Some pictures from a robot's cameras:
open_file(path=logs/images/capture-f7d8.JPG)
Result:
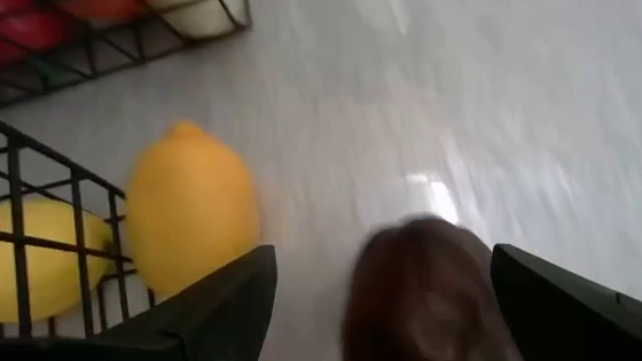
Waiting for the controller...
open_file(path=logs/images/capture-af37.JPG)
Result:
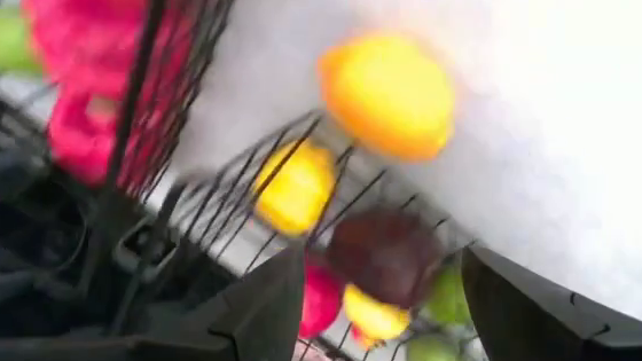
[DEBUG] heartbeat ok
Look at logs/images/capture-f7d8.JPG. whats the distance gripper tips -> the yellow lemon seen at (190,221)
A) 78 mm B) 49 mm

A

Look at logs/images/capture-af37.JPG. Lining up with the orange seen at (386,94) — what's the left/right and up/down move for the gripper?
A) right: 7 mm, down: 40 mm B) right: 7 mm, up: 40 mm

B

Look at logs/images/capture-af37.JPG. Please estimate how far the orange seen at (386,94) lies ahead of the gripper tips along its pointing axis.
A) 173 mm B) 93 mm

B

